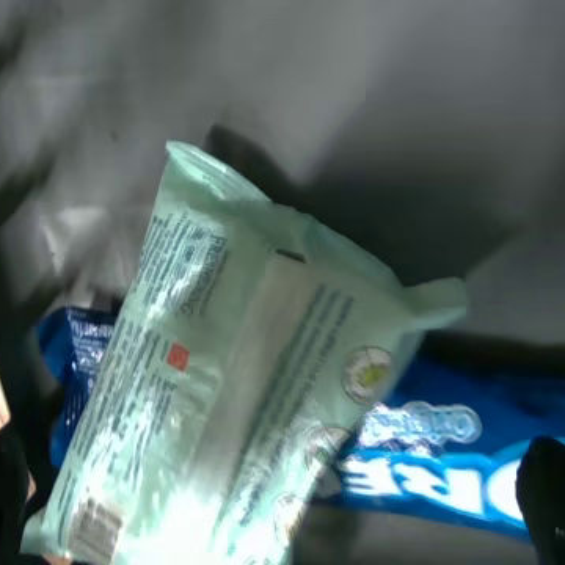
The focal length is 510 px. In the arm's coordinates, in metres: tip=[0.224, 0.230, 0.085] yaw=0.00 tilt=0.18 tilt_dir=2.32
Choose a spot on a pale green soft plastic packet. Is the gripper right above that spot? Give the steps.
Pale green soft plastic packet: at (270, 327)
Going straight down, the gripper lands at: (277, 395)
Gap right in the picture ≈ -0.002 m
Gap up in the picture ≈ 0.015 m
Picture right, in the arm's axes = (cos(yaw), sin(yaw)) = (cos(0.00), sin(0.00)) = (1.000, 0.000)
Picture up, in the arm's axes = (-sin(yaw), cos(yaw)) = (0.000, 1.000)
Move = gap right × picture right + gap up × picture up = -0.002 × (1.000, 0.000) + 0.015 × (0.000, 1.000) = (-0.002, 0.015) m
Target = tip + move = (0.224, 0.230) + (-0.002, 0.015) = (0.222, 0.245) m
Length of the move = √((-0.002)² + 0.015²) = 0.015 m
Lined up (within 0.02 m)? 0.015 < 0.02, so yes
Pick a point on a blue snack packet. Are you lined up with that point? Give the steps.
Blue snack packet: at (427, 463)
Going straight down, the gripper lands at: (277, 395)
Gap right in the picture ≈ 0.040 m
Gap up in the picture ≈ -0.030 m
Picture right, in the arm's axes = (cos(yaw), sin(yaw)) = (cos(0.00), sin(0.00)) = (1.000, 0.000)
Picture up, in the arm's axes = (-sin(yaw), cos(yaw)) = (0.000, 1.000)
Move = gap right × picture right + gap up × picture up = 0.040 × (1.000, 0.000) + (-0.030) × (0.000, 1.000) = (0.040, -0.030) m
Target = tip + move = (0.224, 0.230) + (0.040, -0.030) = (0.264, 0.200) m
Length of the move = √(0.040² + (-0.030)²) = 0.050 m
Lined up (within 0.02 m)? 0.050 ≥ 0.02, so no
